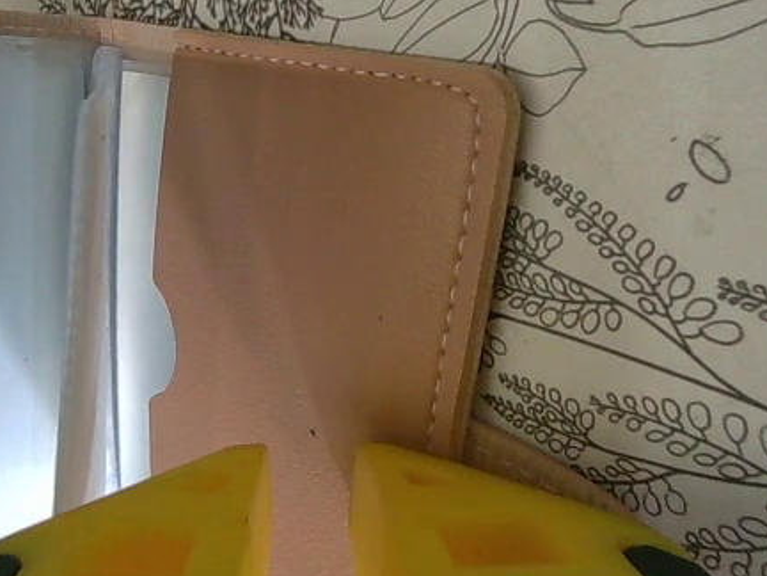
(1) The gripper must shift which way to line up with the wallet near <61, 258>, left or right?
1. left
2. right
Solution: 1
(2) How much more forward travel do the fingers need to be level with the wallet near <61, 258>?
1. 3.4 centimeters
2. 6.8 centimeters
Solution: 1
